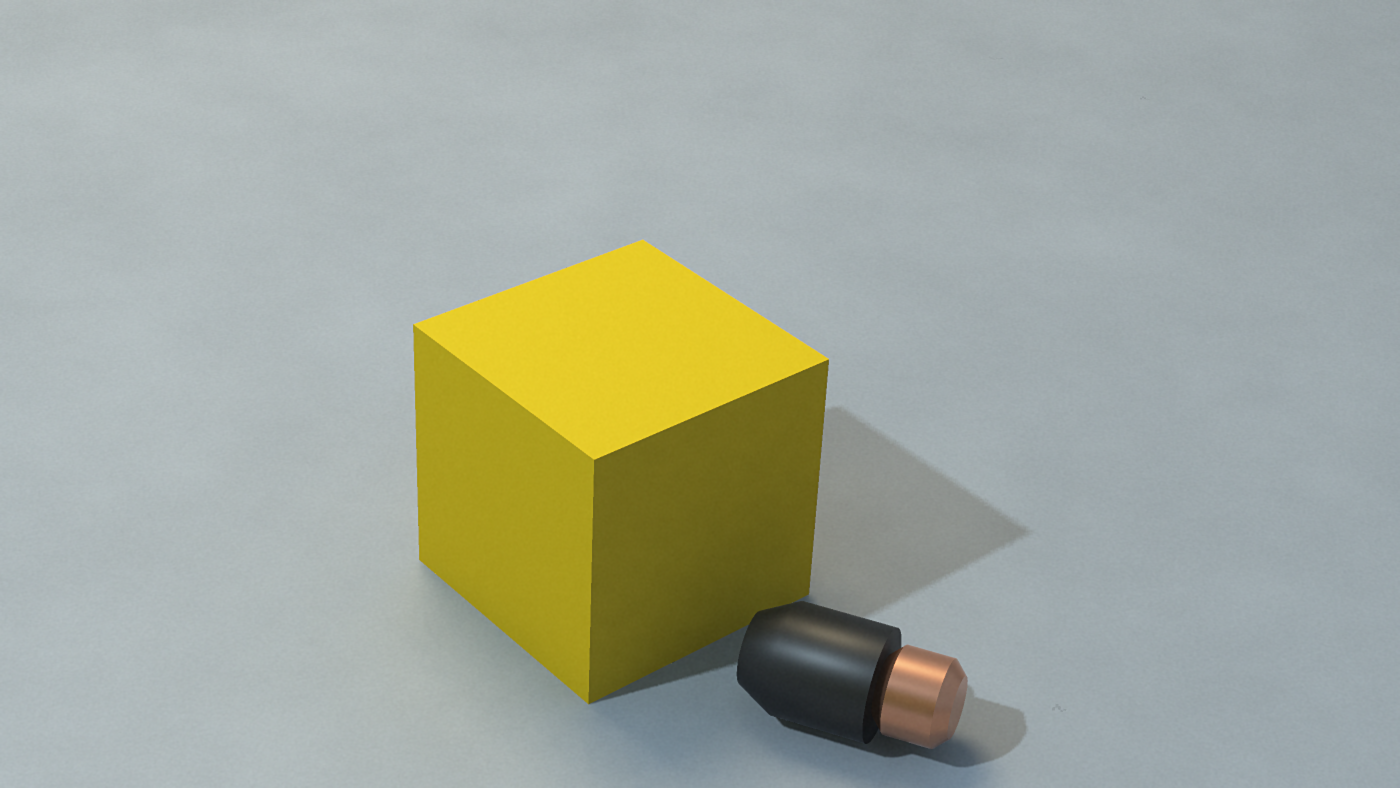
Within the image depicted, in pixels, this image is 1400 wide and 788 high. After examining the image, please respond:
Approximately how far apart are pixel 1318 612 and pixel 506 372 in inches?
6.55

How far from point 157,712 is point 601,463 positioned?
0.309ft

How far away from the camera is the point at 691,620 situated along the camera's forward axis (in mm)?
446

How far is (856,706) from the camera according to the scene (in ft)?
1.376

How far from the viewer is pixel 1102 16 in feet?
2.305

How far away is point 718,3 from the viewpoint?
2.292 ft

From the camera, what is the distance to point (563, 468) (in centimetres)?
41.6

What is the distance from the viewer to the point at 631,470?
41.5 cm

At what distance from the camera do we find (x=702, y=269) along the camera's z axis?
1.870 ft

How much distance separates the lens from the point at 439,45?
2.188 feet

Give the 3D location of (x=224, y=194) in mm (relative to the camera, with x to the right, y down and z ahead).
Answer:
(-116, -49, 591)

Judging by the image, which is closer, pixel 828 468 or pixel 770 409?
pixel 770 409

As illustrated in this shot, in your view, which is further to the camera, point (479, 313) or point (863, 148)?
point (863, 148)

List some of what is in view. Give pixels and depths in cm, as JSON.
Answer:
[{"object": "plug", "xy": [849, 676], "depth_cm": 41.9}]

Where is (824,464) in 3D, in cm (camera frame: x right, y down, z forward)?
(2.6, 1.5, 50.4)

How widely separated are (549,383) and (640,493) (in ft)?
0.086

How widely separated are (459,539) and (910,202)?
0.192 m

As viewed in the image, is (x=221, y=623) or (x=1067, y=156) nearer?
(x=221, y=623)
